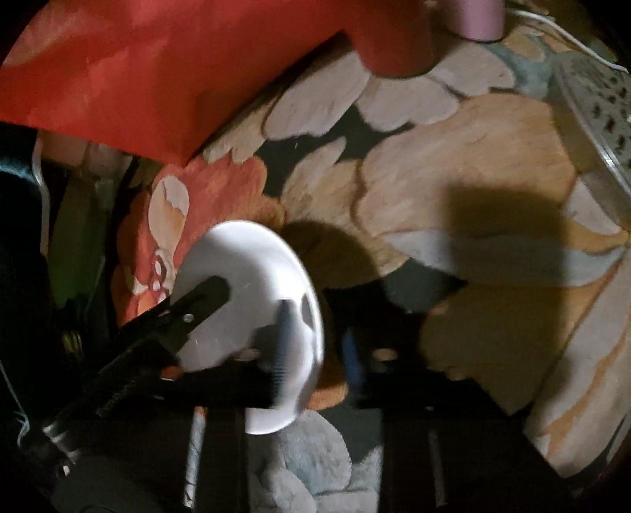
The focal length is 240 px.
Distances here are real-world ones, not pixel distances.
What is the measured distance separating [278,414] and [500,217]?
0.150 meters

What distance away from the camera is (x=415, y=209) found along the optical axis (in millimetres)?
123

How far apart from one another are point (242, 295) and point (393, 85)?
178 mm

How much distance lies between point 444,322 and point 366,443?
0.292ft

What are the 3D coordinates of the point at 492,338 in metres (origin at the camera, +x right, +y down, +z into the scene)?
(0.094, 0.045, 0.093)

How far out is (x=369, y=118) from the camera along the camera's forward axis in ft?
0.468

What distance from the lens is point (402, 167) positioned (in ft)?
0.423

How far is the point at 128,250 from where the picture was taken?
278 mm

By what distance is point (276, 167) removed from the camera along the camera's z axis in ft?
0.560

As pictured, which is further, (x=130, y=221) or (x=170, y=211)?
(x=130, y=221)

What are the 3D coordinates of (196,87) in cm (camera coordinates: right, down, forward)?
(-9.2, -13.0, 14.5)

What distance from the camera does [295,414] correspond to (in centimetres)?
8.7

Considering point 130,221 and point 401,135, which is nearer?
point 401,135

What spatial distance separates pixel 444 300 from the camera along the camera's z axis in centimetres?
10.9

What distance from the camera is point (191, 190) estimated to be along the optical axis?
218 millimetres

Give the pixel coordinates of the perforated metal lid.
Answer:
(600, 107)

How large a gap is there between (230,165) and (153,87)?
0.100 metres

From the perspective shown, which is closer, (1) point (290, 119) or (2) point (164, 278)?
(1) point (290, 119)
